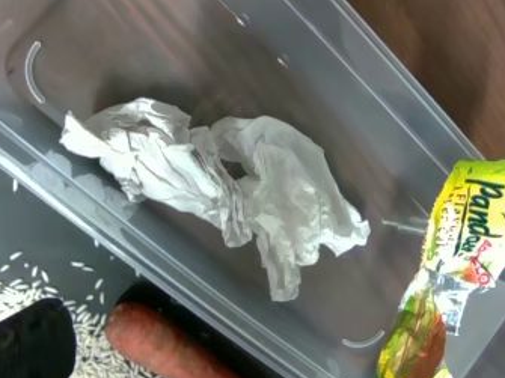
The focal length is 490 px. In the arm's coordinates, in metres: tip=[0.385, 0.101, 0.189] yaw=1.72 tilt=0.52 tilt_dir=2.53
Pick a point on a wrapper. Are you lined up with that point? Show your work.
Wrapper: at (492, 195)
Going straight down, the gripper lands at: (173, 189)
Gap right in the image: about 0.138 m
Gap up in the image: about 0.001 m
Image right, in the arm's axes = (cos(yaw), sin(yaw)) = (cos(1.72), sin(1.72)) = (-0.149, 0.989)
Image up, in the arm's axes = (-sin(yaw), cos(yaw)) = (-0.989, -0.149)
Move = gap right * image right + gap up * image up = 0.138 * (-0.149, 0.989) + 0.001 * (-0.989, -0.149) = (-0.022, 0.136) m
New position = tip + move = (0.385, 0.101) + (-0.022, 0.136) = (0.363, 0.237) m
Length of the move = sqrt((-0.022)^2 + 0.136^2) = 0.138 m
Lined up (within 0.02 m)? 0.138 >= 0.02, so no
